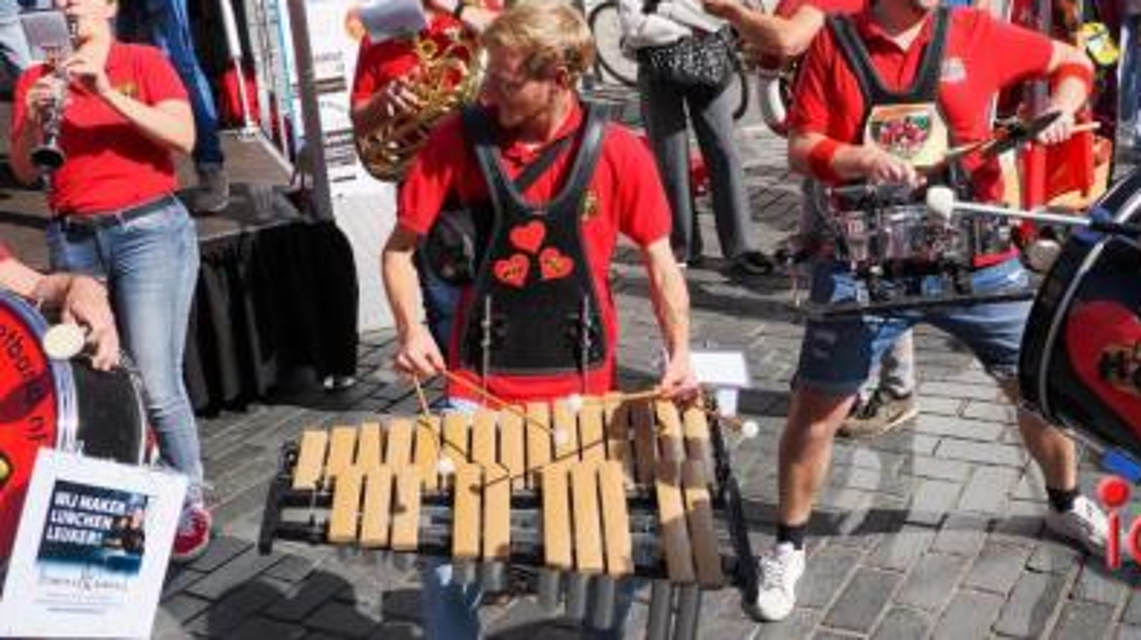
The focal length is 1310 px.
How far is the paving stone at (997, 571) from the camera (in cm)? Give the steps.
Opposite edges: (956, 562), (1028, 562)
Physical size ≈ 18.9 cm
Size in the image = 1028 - 956 = 72 px
Depth = focal length · physical size / size in the image = 1310 · 18.9 / 72 = 343.9 cm
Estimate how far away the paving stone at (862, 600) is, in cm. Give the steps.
Opposite edges: (819, 634), (892, 634)
Physical size ≈ 18.3 cm
Size in the image = 892 - 819 = 73 px
Depth = focal length · physical size / size in the image = 1310 · 18.3 / 73 = 328.4 cm
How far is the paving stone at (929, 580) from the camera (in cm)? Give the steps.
Opposite edges: (898, 604), (969, 555)
Physical size ≈ 22.4 cm
Size in the image = √((969 - 898)² + (604 - 555)²) = 86 px
Depth = focal length · physical size / size in the image = 1310 · 22.4 / 86 = 341.2 cm
